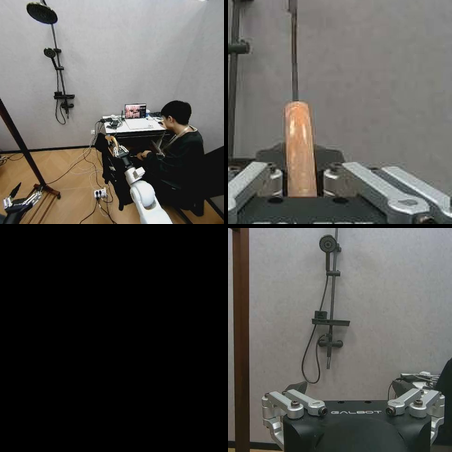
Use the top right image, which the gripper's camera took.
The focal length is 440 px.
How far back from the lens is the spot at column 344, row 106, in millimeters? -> 1350 millimeters or so.
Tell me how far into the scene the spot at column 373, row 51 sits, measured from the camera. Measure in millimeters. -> Roughly 1353 millimeters from the viewpoint.
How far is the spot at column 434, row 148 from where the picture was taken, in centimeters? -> It's 128.9 centimeters away.
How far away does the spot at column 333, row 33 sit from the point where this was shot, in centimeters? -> Depth: 138.5 centimeters.
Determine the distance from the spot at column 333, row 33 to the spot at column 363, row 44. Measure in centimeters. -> ~10.4 centimeters
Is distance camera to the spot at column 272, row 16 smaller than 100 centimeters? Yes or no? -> no
